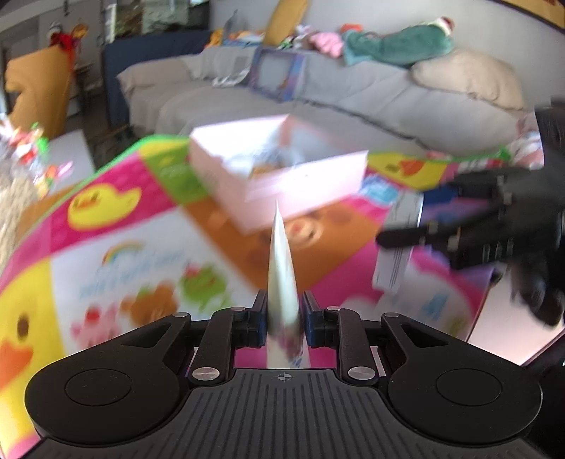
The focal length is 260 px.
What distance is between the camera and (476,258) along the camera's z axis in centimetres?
11.5

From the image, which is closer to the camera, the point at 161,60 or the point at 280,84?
the point at 280,84

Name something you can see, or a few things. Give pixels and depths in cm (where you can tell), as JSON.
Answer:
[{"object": "open pink box", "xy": [304, 184], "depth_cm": 31.6}, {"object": "grey sofa", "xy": [353, 92], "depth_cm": 101.6}, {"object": "thin white card", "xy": [281, 268]}]

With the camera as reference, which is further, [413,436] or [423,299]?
[423,299]

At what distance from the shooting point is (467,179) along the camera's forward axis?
189 millimetres

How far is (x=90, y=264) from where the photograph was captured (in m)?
0.24

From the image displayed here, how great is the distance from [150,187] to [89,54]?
4347 mm

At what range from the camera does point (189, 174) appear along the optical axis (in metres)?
0.40

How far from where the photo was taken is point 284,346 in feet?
0.38

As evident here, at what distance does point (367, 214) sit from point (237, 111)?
2.920 feet

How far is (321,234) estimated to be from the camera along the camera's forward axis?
1.029 ft

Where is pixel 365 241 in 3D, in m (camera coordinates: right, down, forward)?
(0.100, 0.011, 0.309)

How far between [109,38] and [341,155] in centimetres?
226.0

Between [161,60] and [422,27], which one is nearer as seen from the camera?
[422,27]

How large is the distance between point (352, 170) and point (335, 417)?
348 mm

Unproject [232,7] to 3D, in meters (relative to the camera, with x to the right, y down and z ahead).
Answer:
(-0.413, -1.852, 1.563)

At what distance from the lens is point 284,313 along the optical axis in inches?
4.83

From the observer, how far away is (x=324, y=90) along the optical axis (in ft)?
3.67
